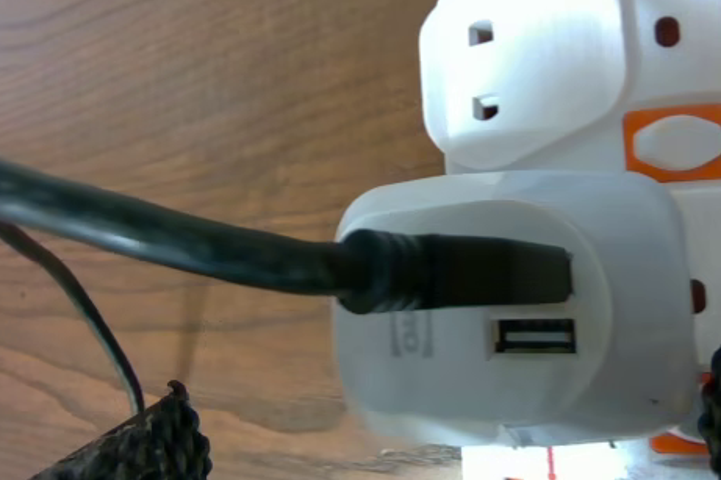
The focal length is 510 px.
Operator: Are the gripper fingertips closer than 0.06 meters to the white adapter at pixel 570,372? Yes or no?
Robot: yes
